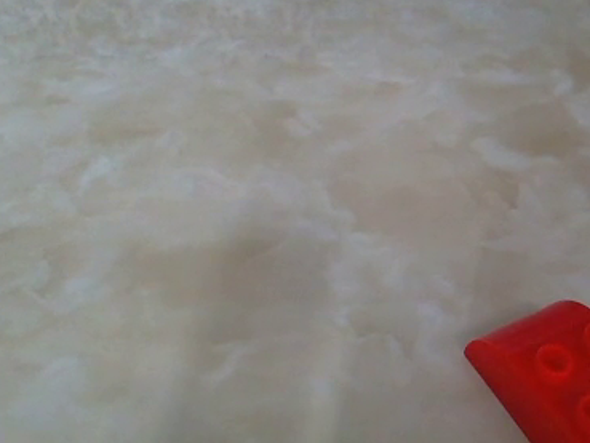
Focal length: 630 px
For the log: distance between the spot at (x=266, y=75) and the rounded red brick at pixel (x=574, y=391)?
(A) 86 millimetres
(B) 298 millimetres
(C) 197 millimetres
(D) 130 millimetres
(C)
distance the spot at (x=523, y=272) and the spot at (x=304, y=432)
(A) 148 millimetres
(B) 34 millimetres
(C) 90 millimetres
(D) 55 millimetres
(C)
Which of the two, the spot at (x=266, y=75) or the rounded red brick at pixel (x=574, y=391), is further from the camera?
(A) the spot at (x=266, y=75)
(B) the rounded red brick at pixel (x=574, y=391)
(A)
